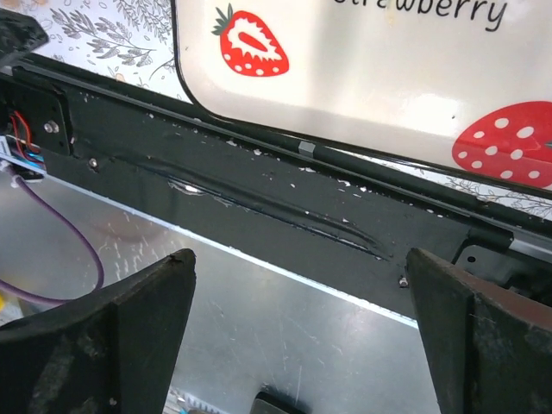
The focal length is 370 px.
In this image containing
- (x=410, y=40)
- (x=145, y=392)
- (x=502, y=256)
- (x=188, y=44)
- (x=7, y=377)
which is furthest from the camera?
(x=188, y=44)

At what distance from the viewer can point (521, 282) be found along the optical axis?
0.283m

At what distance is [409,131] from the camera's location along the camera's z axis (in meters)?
0.272

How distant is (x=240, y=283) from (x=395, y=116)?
0.256 meters

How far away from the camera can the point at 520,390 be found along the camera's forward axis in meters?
0.068

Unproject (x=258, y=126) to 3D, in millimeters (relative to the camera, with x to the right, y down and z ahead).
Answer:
(-14, -67, 314)

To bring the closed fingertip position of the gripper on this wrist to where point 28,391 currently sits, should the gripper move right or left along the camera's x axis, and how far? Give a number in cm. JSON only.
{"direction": "left", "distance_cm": 5.0}

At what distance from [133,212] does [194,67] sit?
7.90 inches

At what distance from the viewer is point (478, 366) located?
86mm

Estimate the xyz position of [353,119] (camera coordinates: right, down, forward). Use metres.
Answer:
(0.060, -0.068, 0.286)

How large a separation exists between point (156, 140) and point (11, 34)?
199mm

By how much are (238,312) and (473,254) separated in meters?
0.279

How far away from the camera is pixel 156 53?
33.3 cm

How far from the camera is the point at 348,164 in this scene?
12.17 inches

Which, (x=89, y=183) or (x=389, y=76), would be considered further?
(x=89, y=183)

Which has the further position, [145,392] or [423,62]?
[423,62]

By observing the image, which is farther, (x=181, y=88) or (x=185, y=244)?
(x=185, y=244)

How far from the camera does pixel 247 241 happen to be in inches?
15.40

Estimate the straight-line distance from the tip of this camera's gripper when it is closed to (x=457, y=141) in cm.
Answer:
17.7

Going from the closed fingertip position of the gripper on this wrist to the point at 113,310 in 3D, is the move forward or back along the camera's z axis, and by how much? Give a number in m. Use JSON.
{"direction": "back", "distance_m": 0.060}

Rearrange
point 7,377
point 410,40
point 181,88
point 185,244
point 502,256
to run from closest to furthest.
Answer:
point 7,377 < point 410,40 < point 502,256 < point 181,88 < point 185,244

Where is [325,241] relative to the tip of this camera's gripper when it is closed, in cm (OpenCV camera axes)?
(3.7, 1.3, 20.3)

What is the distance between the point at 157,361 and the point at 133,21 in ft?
1.013

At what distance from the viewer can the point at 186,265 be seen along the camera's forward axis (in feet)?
0.463

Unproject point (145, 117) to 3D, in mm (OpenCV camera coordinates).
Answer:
(-126, -87, 372)

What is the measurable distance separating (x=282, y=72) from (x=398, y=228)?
0.527 ft

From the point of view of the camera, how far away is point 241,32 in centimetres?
29.0
